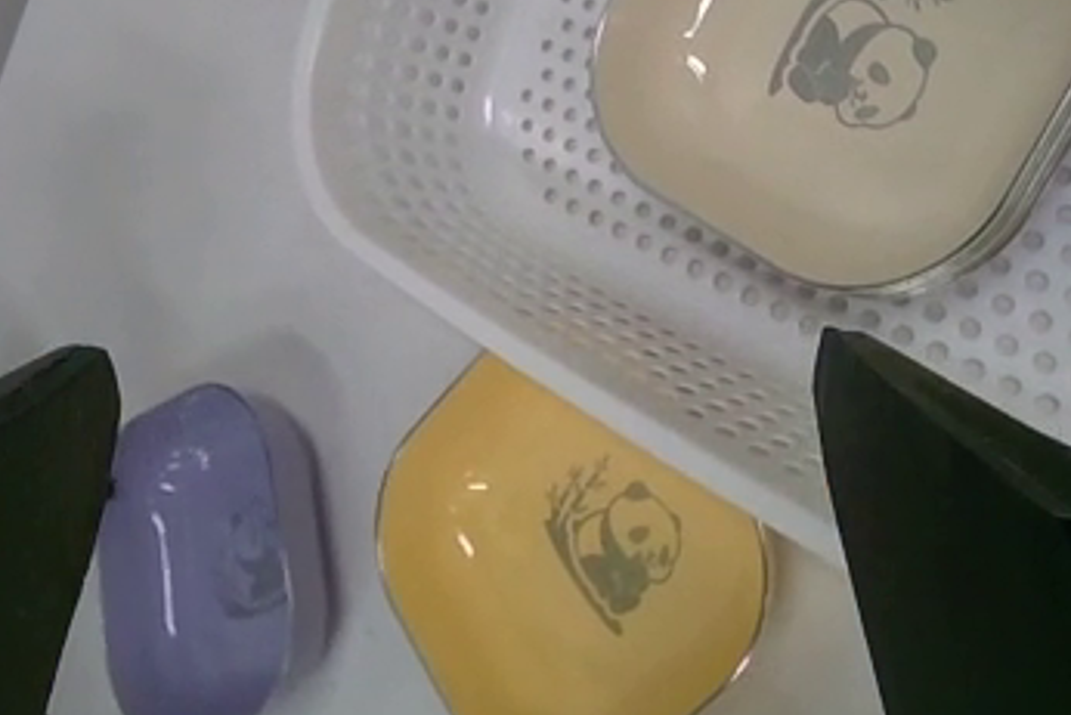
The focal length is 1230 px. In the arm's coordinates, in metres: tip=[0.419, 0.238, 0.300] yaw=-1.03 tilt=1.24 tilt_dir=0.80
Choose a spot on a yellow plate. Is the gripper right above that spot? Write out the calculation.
Yellow plate: pixel (574, 586)
Where the gripper would land: (1045, 469)
Gap right in the picture ~ -0.169 m
Gap up in the picture ~ -0.033 m
Picture right, in the arm's axes = (cos(yaw), sin(yaw)) = (cos(-1.03), sin(-1.03)) = (0.515, -0.857)
Picture up, in the arm's axes = (-sin(yaw), cos(yaw)) = (0.857, 0.515)
Move = gap right * picture right + gap up * picture up = -0.169 * (0.515, -0.857) + (-0.033) * (0.857, 0.515) = (-0.115, 0.128) m
Goal = tip + move = (0.419, 0.238) + (-0.115, 0.128) = (0.304, 0.366) m
Length of the move = sqrt((-0.115)**2 + 0.128**2) = 0.172 m
Lined up (within 0.02 m)? 0.172 >= 0.02, so no
